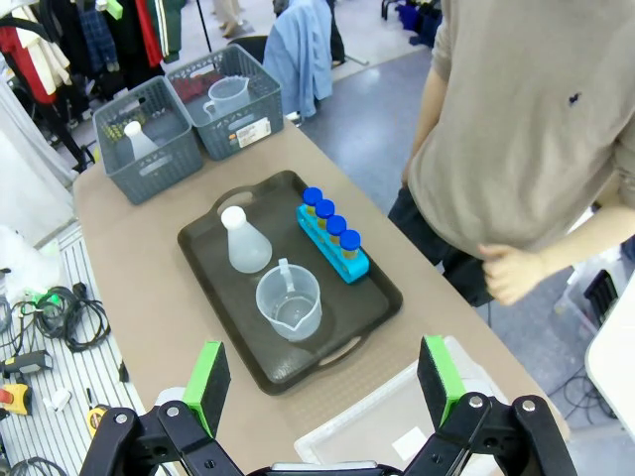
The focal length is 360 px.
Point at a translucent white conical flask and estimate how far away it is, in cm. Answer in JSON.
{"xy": [250, 247], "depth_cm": 62.2}
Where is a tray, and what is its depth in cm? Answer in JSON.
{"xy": [355, 307], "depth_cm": 62.9}
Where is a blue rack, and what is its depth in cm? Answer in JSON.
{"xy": [351, 270], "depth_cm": 60.9}
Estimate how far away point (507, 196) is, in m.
0.546
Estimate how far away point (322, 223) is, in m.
0.642
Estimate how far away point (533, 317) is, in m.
1.457
